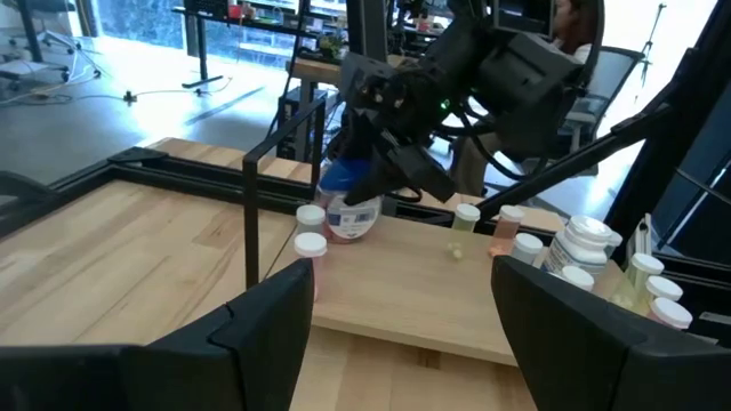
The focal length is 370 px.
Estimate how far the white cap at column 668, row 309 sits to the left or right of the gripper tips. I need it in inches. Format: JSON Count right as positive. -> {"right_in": 9.2}
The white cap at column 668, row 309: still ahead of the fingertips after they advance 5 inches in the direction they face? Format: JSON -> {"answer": true}
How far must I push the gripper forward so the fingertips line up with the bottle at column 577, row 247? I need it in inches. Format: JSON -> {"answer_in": 9.0}
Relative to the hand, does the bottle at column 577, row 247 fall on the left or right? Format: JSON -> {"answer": "right"}
